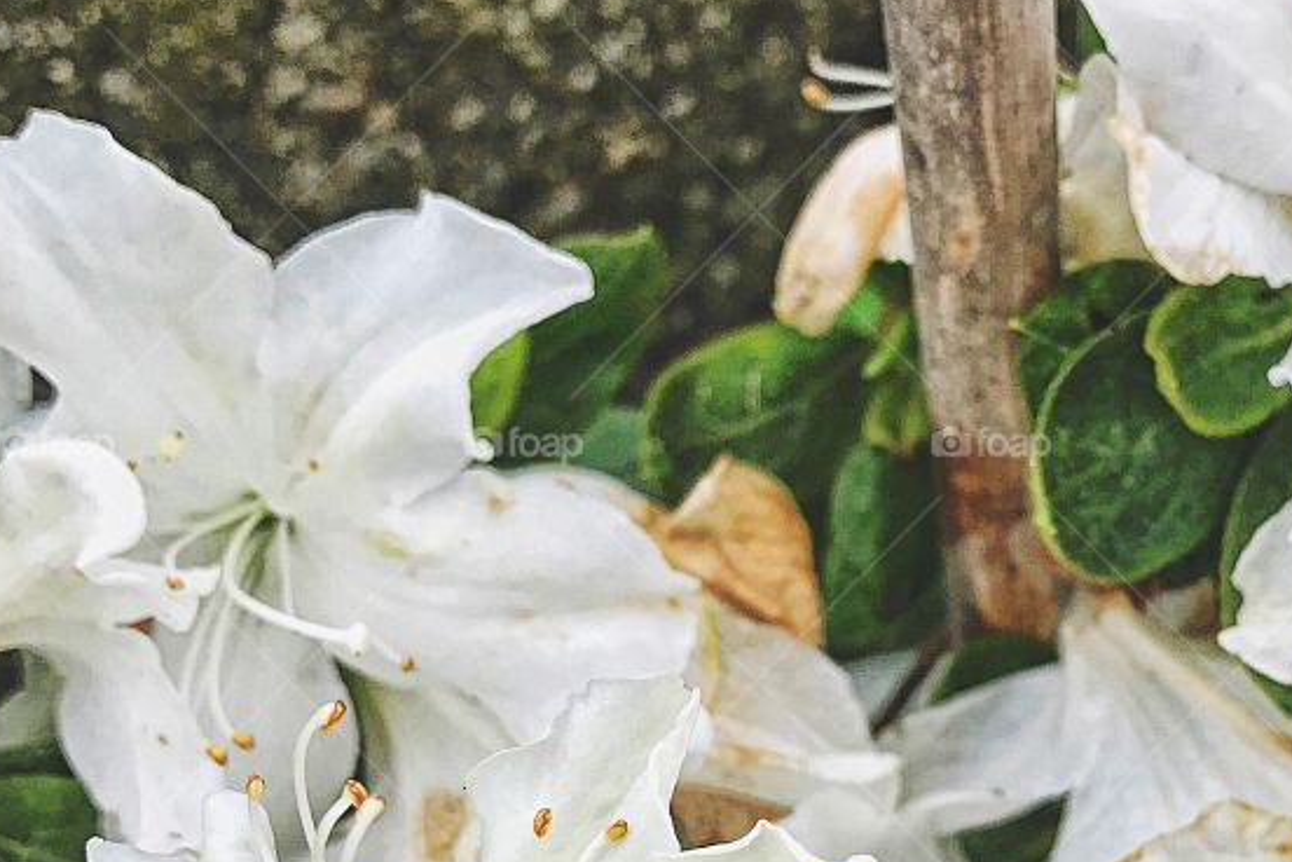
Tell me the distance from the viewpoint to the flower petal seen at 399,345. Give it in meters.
0.378 meters
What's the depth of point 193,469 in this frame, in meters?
0.382 meters
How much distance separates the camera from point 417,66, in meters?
0.444 meters
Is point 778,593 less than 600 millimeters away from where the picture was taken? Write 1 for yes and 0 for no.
1
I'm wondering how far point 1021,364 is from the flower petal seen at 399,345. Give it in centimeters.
6.4 centimeters
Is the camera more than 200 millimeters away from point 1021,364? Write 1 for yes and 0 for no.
1
